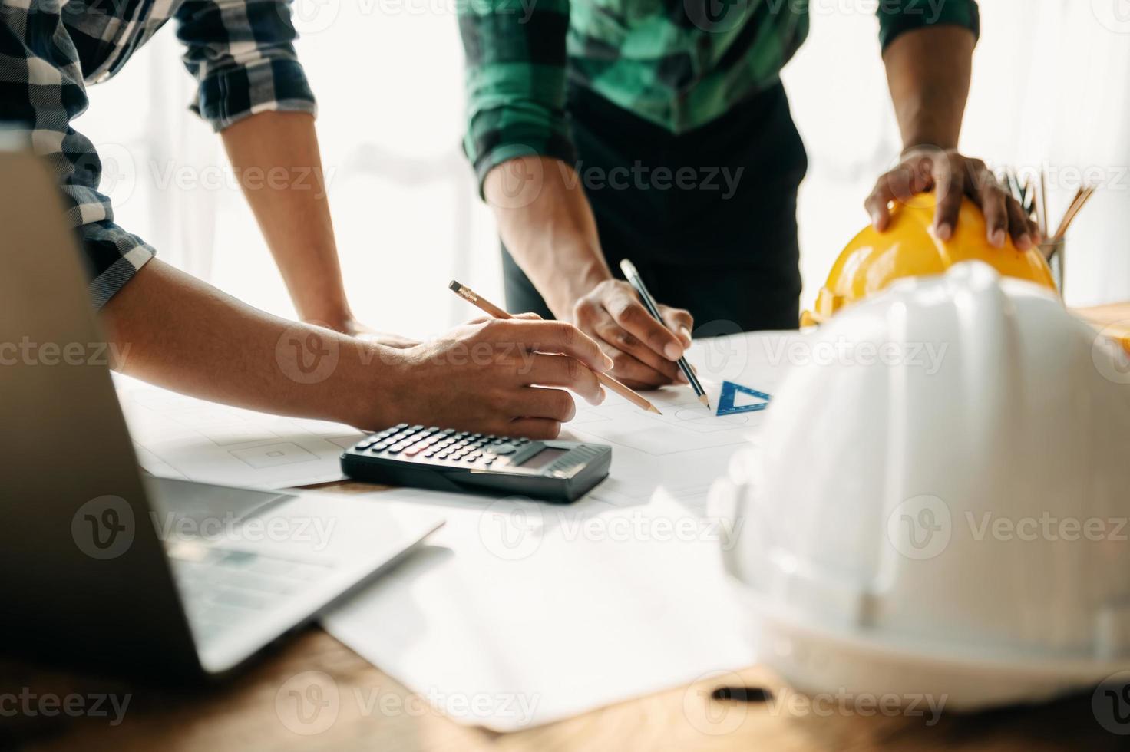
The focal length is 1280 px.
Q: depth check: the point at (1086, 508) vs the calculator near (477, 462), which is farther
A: calculator near (477, 462)
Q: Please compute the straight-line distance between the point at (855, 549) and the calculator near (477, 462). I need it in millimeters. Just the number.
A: 293
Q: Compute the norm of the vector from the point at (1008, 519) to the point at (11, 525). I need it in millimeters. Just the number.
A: 383
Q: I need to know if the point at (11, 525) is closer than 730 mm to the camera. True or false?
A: True
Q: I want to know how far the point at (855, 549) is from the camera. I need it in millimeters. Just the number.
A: 479
